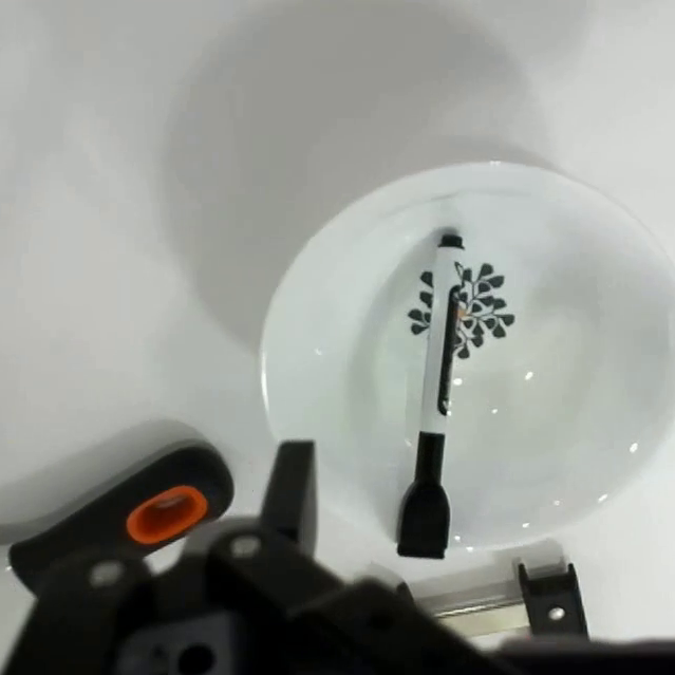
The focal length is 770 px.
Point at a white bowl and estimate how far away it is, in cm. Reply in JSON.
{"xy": [569, 373], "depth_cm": 32.0}
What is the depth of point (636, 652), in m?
0.096
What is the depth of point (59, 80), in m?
0.275
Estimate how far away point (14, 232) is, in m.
0.299
